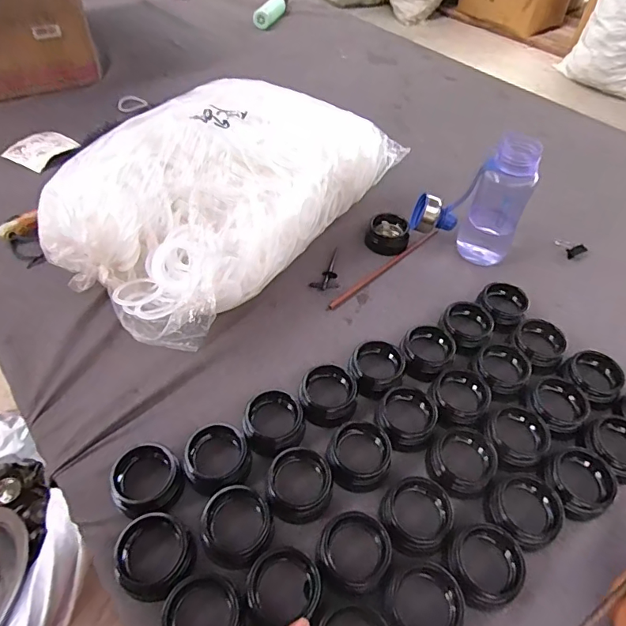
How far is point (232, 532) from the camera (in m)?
0.410
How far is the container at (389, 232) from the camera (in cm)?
70.1
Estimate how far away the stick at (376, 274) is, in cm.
67.9
